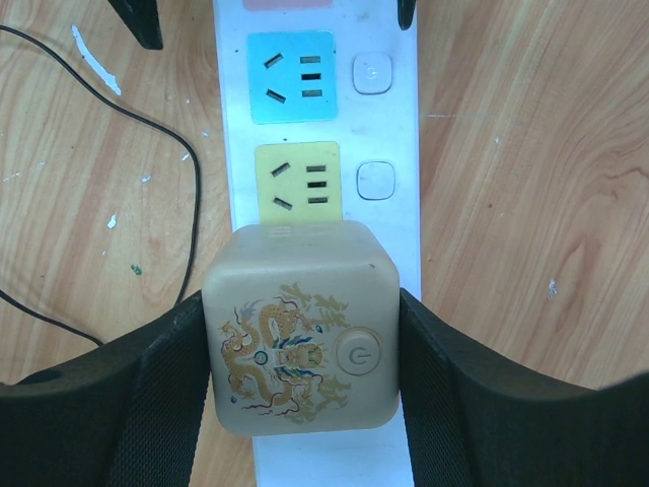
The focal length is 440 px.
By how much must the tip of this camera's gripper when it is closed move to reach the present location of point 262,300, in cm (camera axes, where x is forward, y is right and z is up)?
(-2.8, -1.1, 0.3)

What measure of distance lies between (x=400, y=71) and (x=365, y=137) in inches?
1.12

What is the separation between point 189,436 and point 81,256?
5.06 inches

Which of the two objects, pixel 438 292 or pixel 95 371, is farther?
pixel 438 292

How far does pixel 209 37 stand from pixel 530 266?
0.188 metres

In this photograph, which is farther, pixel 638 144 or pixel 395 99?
pixel 638 144

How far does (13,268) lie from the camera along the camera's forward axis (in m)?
0.206

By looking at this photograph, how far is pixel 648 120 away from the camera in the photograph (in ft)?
0.683

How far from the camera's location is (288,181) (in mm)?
174

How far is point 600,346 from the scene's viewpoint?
8.98 inches

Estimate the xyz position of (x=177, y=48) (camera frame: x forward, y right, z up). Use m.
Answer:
(0.192, -0.065, 0.087)

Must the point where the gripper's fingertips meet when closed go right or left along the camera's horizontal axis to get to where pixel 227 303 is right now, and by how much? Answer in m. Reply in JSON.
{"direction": "left", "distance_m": 0.020}

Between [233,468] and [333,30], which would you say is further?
[233,468]

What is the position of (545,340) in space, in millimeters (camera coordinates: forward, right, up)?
(226, 114, -50)

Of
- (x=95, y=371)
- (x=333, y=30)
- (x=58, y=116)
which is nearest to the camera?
(x=95, y=371)

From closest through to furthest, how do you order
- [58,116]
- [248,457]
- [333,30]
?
[333,30], [58,116], [248,457]

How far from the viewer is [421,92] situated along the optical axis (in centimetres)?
20.1

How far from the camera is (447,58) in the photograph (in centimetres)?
19.9

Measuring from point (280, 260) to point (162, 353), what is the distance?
0.131ft

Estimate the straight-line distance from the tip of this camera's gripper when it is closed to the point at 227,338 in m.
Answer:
0.034

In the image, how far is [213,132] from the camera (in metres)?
0.200

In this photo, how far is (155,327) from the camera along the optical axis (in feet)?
0.349

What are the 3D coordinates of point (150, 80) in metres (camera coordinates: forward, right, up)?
(0.194, -0.078, 0.073)

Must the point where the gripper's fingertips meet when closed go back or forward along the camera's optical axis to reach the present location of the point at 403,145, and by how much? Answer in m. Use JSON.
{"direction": "forward", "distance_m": 0.025}

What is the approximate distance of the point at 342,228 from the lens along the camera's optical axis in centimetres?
16.0

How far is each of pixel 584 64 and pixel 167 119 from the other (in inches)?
7.68

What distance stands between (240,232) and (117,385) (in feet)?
0.295
